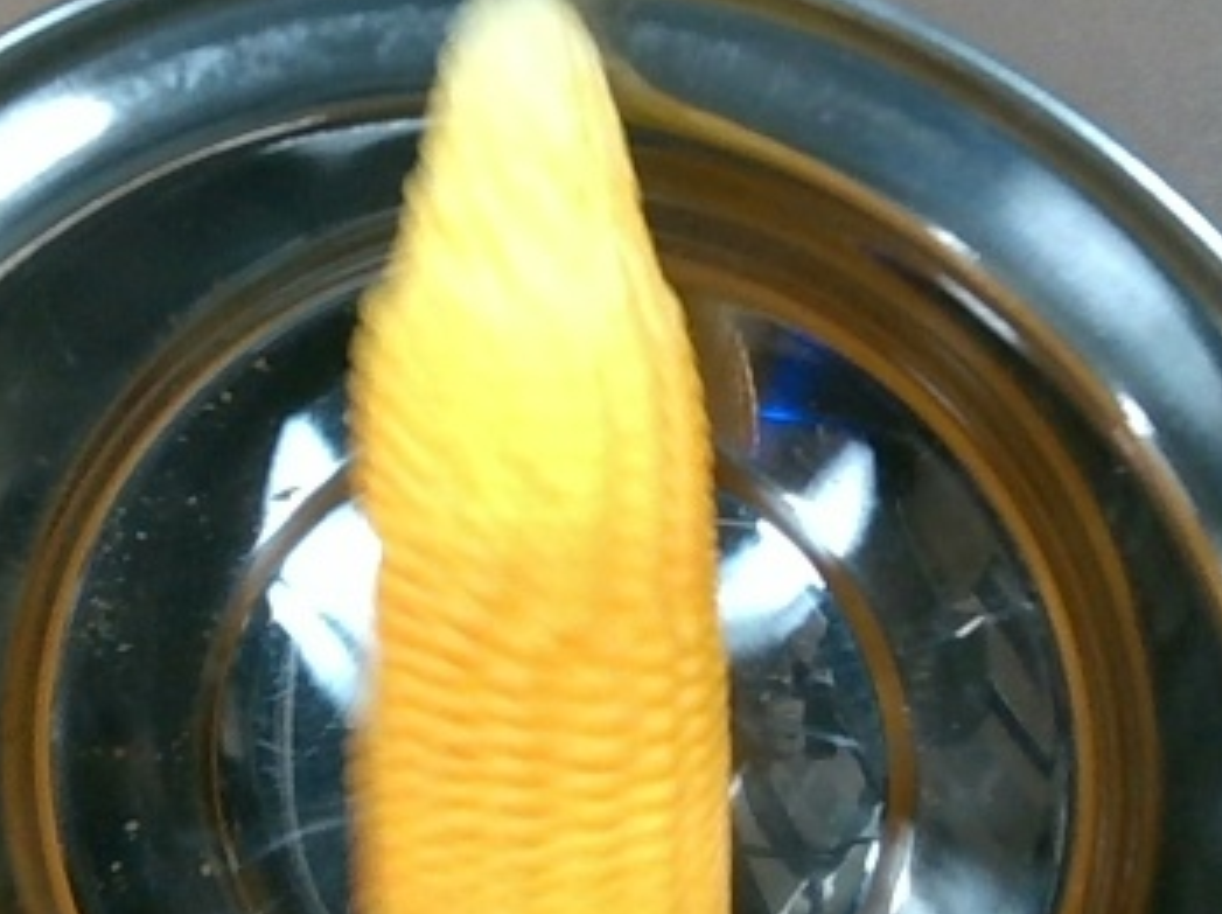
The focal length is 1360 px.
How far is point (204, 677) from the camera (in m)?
0.233
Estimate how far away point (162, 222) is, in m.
0.197
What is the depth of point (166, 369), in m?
0.215
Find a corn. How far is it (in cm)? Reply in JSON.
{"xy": [537, 765], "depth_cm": 16.8}
